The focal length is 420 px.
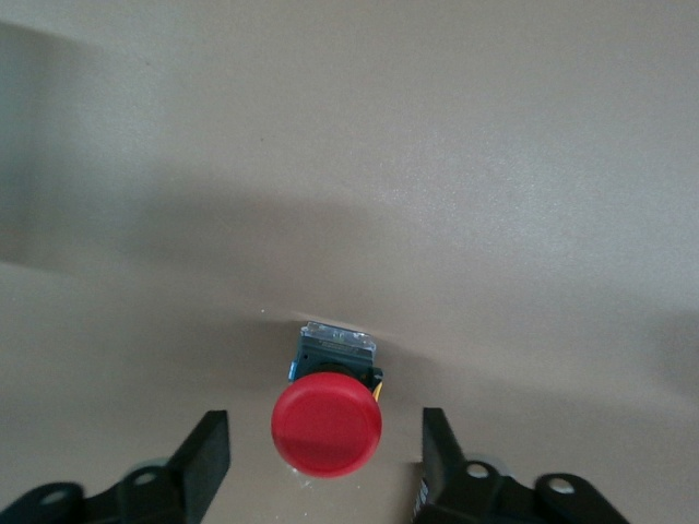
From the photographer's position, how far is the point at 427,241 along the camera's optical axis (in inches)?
8.26

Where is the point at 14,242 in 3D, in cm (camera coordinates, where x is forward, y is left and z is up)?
(20.6, 16.6, 1.2)

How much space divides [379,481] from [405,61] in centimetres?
21.5

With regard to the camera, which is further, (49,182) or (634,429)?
(634,429)

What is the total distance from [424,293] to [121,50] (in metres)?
0.18

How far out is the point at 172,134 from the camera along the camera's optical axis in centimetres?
20.0

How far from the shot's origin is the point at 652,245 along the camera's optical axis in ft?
0.69

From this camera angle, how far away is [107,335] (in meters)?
0.21

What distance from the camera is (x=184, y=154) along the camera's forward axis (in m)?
0.20

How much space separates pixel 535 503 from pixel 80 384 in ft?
0.72

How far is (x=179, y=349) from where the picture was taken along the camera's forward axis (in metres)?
0.22

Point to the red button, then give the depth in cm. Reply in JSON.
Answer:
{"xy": [327, 426], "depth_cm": 14.4}

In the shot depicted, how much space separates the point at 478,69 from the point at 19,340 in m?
0.26

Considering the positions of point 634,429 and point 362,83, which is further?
point 634,429

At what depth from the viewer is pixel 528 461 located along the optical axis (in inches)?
8.98

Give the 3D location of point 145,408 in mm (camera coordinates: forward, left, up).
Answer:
(220, 108, -74)

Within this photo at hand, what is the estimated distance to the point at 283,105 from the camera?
199 millimetres

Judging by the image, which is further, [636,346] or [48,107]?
[636,346]
